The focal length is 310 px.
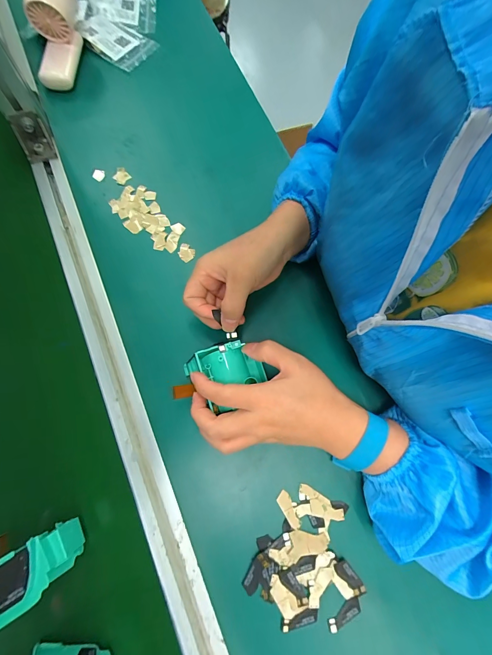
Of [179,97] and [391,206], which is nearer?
[391,206]

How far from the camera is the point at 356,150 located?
243 mm

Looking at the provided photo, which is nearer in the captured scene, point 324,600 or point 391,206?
point 391,206

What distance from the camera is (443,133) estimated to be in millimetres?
196

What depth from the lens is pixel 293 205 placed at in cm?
33.5

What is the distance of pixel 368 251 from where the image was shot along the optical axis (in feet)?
0.855

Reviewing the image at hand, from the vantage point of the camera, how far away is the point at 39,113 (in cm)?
38.7

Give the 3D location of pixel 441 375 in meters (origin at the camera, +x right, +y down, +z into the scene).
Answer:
(0.150, 0.037, 0.234)

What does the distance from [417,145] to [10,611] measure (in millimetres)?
440

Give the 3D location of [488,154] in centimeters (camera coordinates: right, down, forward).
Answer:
(13.4, -9.5, 16.8)

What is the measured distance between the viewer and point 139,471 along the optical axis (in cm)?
31.4

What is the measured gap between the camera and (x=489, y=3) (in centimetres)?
15.7

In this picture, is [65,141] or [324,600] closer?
[324,600]

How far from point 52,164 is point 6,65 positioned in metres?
0.100

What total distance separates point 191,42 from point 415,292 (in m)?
0.534

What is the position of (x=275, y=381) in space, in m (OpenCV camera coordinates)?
(0.027, 0.051, 0.285)

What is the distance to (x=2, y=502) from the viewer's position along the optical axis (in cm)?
33.0

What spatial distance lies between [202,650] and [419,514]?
0.229m

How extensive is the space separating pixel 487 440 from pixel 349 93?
28.7 cm

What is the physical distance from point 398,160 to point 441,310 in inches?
4.50

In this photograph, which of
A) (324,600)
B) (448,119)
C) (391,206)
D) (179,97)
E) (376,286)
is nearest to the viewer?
(448,119)

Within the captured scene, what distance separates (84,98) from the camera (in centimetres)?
42.7

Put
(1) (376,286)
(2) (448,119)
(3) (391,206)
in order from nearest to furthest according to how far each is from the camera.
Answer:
(2) (448,119)
(3) (391,206)
(1) (376,286)
